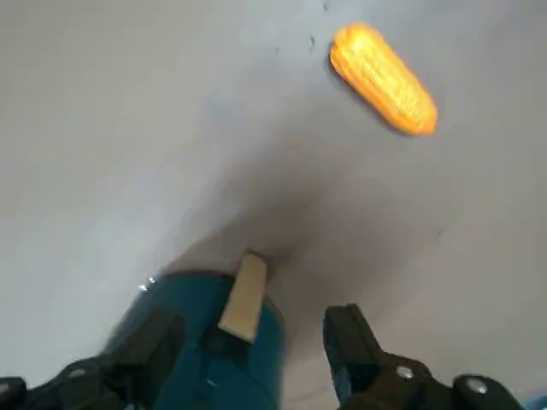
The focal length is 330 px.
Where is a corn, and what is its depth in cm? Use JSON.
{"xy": [365, 61], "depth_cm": 29.4}
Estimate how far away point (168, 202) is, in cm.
40.1
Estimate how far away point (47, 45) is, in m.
0.338
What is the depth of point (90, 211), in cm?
41.0
